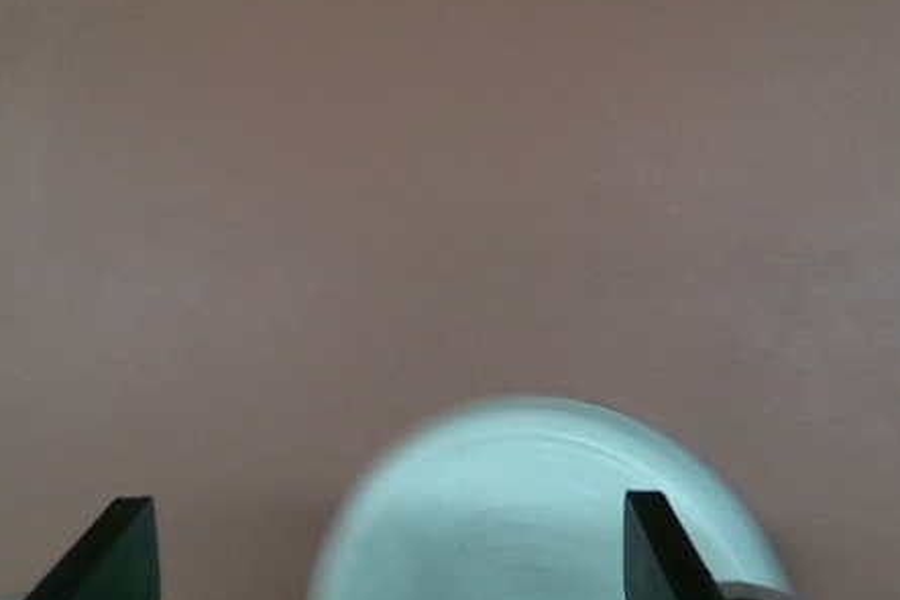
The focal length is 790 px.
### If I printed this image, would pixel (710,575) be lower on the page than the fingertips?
Yes.

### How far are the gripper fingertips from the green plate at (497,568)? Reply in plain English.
Right now, the green plate at (497,568) is 164 millimetres from the gripper tips.

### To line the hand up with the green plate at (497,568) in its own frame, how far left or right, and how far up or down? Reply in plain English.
The sideways and vertical offset from the gripper's axis to the green plate at (497,568) is 31 millimetres right and 89 millimetres down.

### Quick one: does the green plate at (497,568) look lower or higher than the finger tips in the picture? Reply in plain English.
The green plate at (497,568) is lower in the picture.

